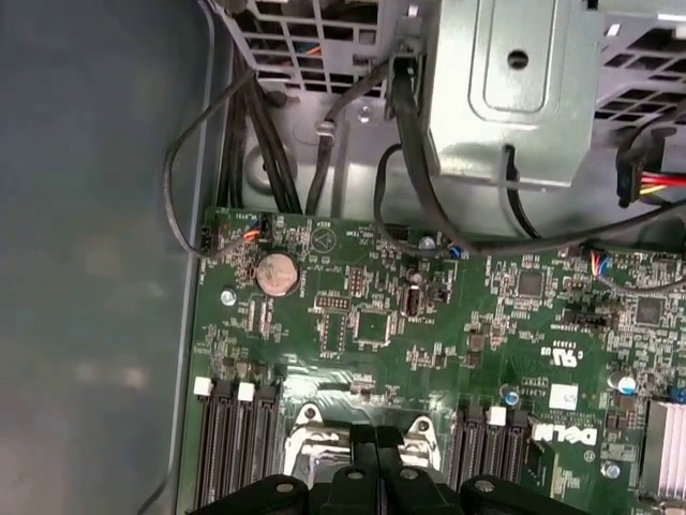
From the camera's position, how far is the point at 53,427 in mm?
119

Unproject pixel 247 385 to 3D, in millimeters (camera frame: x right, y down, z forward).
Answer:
(-43, 55, 191)

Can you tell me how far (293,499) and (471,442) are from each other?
0.136m

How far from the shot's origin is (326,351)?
20.8 cm

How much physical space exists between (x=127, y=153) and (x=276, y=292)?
0.089 metres

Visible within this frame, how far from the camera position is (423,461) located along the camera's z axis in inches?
7.86

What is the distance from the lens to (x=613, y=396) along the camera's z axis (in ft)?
0.669

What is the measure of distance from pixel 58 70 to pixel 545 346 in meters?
0.216

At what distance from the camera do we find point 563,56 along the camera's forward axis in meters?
0.122

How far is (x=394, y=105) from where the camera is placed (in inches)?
5.37

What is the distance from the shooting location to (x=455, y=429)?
20.6 centimetres

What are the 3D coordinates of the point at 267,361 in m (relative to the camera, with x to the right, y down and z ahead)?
(-0.036, 0.048, 0.209)

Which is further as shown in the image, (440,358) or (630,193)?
(440,358)

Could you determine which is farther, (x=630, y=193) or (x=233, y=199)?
(x=233, y=199)

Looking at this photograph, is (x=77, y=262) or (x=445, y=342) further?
(x=445, y=342)

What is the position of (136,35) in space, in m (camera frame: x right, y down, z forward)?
(-0.069, -0.076, 0.141)

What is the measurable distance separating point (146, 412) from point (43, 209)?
0.340 feet

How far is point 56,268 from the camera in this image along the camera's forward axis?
11.5cm

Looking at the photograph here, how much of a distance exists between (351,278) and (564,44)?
12.6 cm

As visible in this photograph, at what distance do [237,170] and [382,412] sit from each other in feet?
0.472

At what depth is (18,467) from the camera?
0.107 metres

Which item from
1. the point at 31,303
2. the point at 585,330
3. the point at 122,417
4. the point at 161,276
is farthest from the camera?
the point at 585,330

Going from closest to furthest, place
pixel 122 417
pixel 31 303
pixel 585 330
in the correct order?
pixel 31 303
pixel 122 417
pixel 585 330
